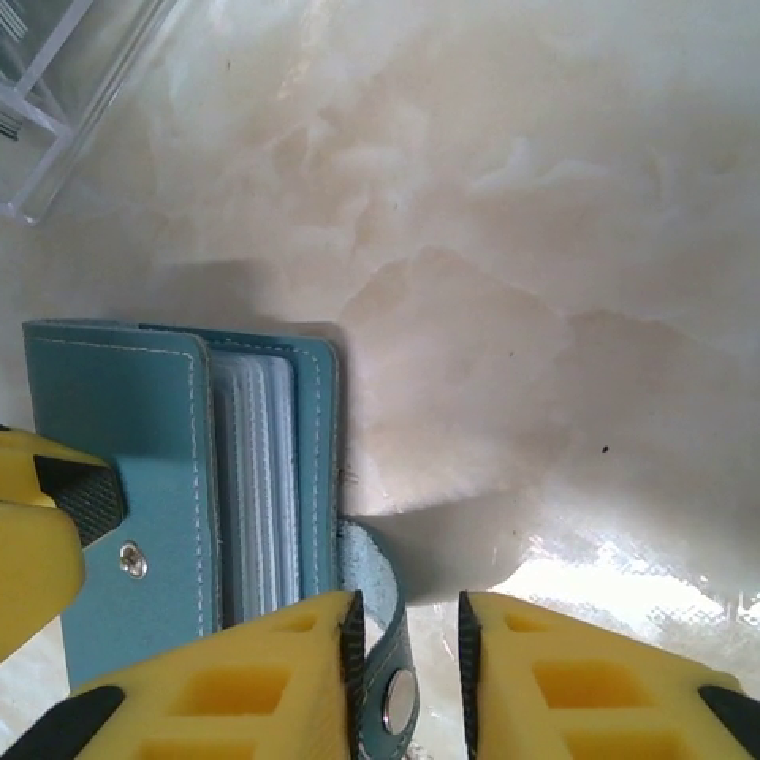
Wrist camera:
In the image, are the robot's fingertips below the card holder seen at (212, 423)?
Yes.
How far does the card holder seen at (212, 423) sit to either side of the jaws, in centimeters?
3.9 centimetres left.
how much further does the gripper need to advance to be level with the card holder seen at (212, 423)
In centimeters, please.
3.9 centimetres.
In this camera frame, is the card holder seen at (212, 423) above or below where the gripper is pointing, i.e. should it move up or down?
Up.
